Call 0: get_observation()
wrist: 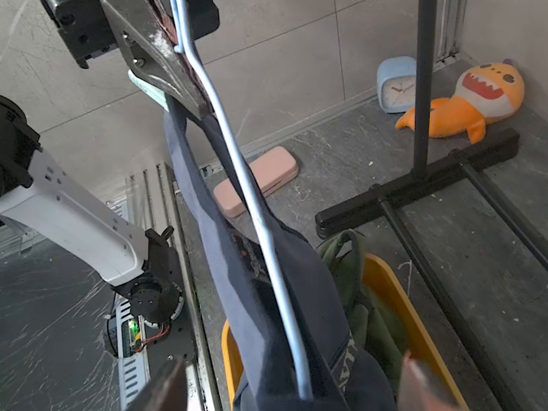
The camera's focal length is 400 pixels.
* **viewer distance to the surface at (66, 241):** 0.477 m.
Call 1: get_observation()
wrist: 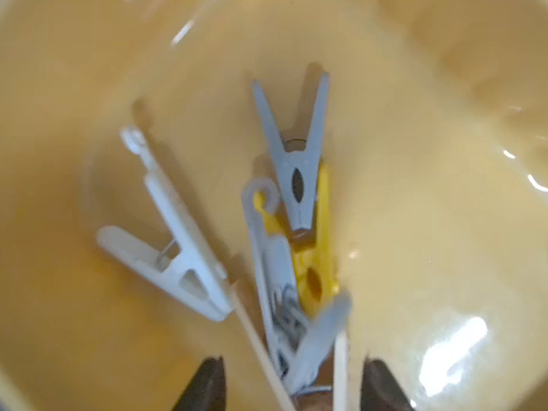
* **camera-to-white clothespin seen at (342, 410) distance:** 0.156 m.
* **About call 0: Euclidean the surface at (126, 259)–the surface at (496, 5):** 0.796 m.
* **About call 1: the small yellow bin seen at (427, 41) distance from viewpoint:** 0.137 m.
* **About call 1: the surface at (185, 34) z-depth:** 0.156 m.
